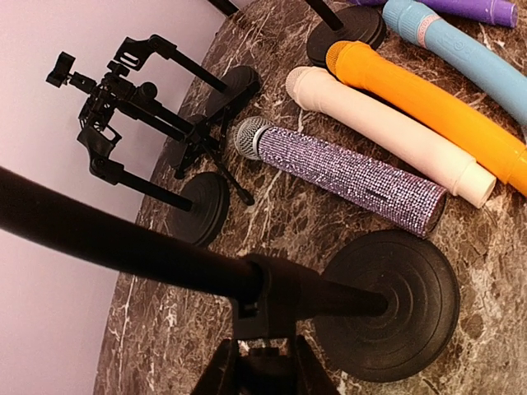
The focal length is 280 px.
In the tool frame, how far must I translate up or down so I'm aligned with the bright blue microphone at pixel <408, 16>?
up 0.163m
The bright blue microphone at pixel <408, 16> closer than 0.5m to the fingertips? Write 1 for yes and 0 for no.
1
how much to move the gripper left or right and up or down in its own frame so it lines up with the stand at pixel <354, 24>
right 0.114m; up 0.165m
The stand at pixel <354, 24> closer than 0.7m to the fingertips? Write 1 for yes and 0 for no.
1
